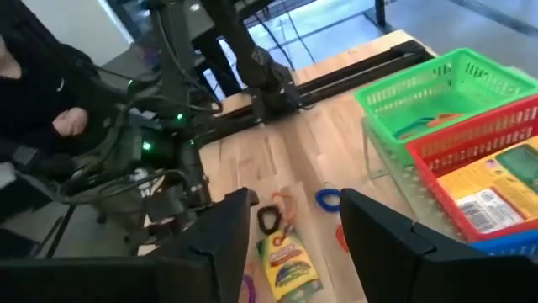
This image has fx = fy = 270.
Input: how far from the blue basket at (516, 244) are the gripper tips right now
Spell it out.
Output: nineteen centimetres
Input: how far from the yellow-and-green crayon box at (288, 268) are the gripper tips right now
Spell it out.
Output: thirty-five centimetres
